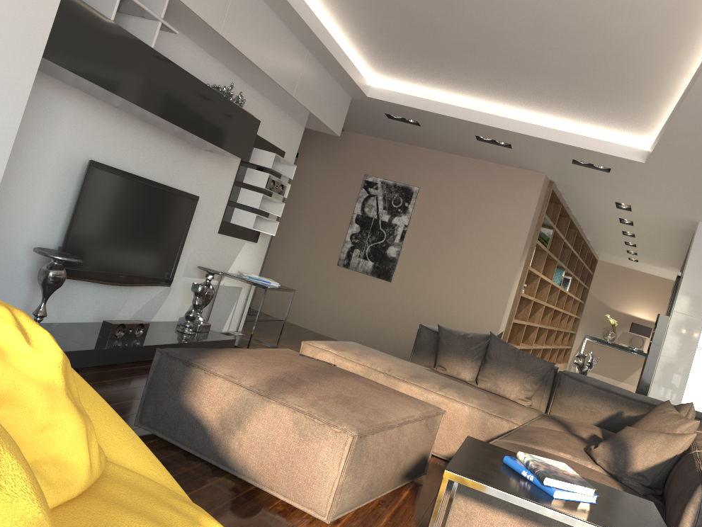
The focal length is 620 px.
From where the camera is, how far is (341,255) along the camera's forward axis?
7.65 m

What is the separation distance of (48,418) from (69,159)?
288cm

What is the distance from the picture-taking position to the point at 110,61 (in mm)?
3240

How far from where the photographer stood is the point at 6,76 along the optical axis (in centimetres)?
276

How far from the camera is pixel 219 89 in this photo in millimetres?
4467

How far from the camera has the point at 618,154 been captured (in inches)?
202

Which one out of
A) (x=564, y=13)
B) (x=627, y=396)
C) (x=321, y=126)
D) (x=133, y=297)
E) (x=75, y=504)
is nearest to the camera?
(x=75, y=504)

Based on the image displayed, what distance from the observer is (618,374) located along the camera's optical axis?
12727mm

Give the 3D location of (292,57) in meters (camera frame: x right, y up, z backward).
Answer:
(-0.44, 1.59, -4.85)

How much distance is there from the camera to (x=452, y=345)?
4.29m

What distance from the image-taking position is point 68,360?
1369 millimetres

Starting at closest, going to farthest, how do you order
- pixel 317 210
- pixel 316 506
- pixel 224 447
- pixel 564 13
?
pixel 316 506, pixel 224 447, pixel 564 13, pixel 317 210

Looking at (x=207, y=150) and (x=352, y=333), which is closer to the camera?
(x=207, y=150)

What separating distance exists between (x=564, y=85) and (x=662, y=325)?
1.91 m

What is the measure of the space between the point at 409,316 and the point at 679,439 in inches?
184

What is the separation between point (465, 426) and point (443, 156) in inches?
168

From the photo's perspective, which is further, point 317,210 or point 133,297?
point 317,210

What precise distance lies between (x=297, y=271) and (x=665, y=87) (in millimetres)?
5022

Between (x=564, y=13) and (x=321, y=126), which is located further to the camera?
(x=321, y=126)

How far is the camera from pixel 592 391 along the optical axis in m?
3.99

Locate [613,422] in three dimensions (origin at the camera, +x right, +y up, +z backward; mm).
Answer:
(1675, -1022, -3858)

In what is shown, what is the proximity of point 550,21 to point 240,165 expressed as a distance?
2810mm

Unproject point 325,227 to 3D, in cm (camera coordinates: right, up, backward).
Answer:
(-31, 46, -783)
